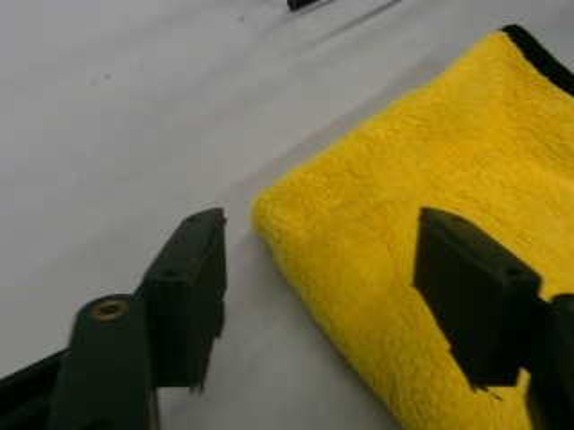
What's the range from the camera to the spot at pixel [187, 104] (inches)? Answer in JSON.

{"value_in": 7.0}

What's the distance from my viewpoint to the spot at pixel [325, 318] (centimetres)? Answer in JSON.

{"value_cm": 12.8}

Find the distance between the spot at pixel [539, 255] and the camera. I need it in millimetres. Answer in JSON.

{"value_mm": 152}

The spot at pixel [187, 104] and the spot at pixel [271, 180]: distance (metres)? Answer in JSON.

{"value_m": 0.054}

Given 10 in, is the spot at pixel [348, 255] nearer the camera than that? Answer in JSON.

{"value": true}

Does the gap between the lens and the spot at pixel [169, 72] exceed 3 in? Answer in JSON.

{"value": true}

